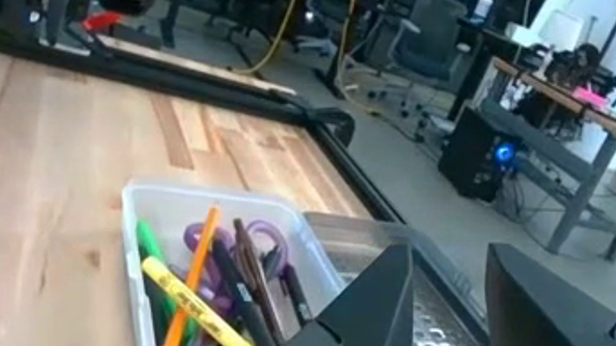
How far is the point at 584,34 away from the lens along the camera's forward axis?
3.35 m

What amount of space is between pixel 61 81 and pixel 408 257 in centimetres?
63.8

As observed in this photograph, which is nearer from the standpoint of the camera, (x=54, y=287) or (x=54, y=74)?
(x=54, y=287)

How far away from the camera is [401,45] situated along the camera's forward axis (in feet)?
13.59

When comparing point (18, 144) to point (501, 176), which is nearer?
point (18, 144)

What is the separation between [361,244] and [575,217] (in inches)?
113.82

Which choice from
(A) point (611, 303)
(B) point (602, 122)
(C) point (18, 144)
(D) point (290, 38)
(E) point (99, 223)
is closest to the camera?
(E) point (99, 223)

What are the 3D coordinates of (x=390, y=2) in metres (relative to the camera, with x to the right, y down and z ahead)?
(0.634, -1.292, 4.406)

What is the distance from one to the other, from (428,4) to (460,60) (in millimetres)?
524

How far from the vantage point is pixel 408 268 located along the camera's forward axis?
9.4 centimetres

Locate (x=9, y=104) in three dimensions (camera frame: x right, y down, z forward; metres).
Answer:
(-0.262, -0.061, 0.573)

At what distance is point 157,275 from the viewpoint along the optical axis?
353 millimetres

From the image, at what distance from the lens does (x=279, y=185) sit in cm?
61.5

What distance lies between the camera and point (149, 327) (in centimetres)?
31.1

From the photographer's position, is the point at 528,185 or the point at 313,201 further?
the point at 528,185

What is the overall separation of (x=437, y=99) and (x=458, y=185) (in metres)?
1.33

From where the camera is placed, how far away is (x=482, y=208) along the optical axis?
3353 millimetres

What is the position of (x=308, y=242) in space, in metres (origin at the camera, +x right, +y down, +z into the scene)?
(0.002, 0.053, 0.448)

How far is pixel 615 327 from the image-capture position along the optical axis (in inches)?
2.68

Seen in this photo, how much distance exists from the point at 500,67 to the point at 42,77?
122.08 inches

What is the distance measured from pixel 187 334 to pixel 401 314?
27.7cm

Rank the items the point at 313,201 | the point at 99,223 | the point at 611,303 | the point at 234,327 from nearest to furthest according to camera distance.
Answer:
the point at 234,327 → the point at 99,223 → the point at 313,201 → the point at 611,303

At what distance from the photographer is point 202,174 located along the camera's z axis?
1.892 feet
